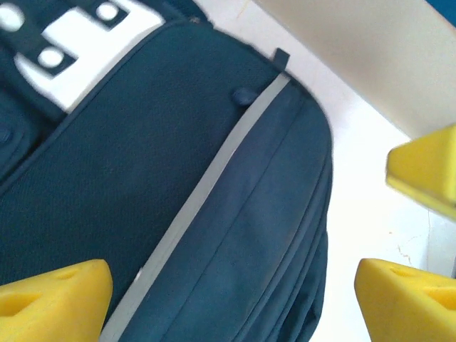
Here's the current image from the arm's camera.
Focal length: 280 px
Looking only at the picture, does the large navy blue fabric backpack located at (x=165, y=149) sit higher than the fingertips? yes
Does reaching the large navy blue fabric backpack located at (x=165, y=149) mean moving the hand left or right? left
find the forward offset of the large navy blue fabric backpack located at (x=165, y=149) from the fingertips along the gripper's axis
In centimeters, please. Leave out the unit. 10.9
